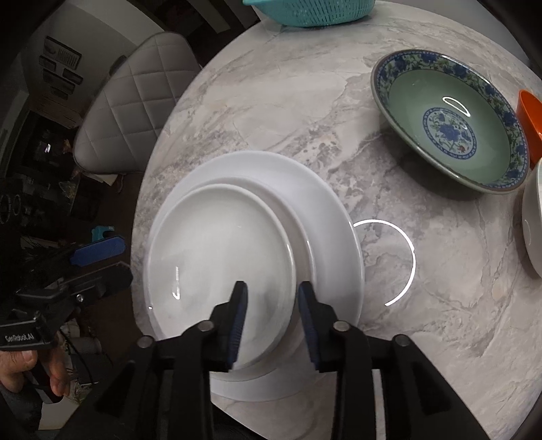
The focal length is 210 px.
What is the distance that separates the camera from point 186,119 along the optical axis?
0.260 metres

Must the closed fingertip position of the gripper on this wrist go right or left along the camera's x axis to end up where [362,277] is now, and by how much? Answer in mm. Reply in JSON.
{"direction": "right", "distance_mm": 54}

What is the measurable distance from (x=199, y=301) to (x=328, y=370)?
0.132 meters

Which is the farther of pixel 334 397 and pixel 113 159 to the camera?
pixel 113 159

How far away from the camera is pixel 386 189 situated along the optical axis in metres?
0.141

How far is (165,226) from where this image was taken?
0.174 meters

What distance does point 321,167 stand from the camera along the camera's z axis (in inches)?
6.54

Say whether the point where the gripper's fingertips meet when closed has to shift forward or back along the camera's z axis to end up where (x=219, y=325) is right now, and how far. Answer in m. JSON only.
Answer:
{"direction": "back", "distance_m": 0.051}

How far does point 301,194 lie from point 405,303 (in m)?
0.112

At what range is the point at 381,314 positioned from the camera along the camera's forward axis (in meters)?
0.128

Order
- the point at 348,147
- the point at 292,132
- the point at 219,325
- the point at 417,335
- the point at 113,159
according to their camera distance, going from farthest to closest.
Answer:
the point at 113,159 > the point at 292,132 > the point at 348,147 > the point at 417,335 > the point at 219,325

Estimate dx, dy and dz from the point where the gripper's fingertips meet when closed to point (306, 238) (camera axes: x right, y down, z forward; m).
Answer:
(0.020, -0.034, -0.002)

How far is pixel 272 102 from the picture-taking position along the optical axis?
0.201 m

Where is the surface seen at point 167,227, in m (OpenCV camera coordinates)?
(-0.097, -0.007, 0.174)

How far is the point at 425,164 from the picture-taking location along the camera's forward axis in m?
0.130

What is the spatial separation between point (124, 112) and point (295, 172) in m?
0.539

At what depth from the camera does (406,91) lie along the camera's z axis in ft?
0.397

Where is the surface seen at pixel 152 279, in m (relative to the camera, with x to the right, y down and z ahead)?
(-0.117, 0.044, 0.175)

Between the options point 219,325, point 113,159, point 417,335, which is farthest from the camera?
point 113,159

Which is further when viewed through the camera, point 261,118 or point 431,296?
point 261,118

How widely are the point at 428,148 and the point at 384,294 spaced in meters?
0.122

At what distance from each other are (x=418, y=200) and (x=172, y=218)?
208 mm

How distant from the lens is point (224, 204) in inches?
6.26

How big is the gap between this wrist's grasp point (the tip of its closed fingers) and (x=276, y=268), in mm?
16

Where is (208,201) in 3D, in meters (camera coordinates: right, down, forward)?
(-0.053, -0.027, 0.163)

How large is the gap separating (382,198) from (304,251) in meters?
0.077

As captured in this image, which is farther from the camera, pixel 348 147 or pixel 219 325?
pixel 348 147
